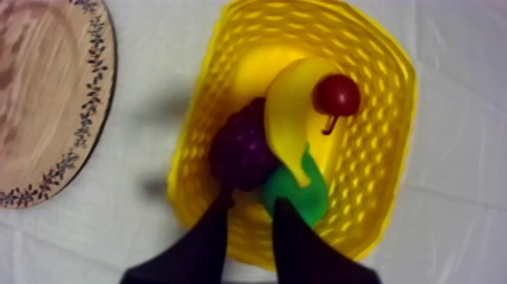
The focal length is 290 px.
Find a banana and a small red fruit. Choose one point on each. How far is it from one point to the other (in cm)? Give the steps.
Banana: at (291, 113), depth ≈ 24.1 cm
Small red fruit: at (336, 94), depth ≈ 27.4 cm
Gap across the image ≈ 5.3 cm
Depth gap = 27.4 − 24.1 = 3.3 cm
Total distance = √(gap across the image² + depth gap²) = √(5.3² + 3.3²) = 6.2 cm
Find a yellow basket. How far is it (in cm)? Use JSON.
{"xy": [392, 91], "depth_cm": 25.7}
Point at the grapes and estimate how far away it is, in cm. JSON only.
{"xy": [241, 151], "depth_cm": 25.1}
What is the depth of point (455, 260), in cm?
35.6
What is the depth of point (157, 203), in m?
0.287
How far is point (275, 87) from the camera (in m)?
0.247
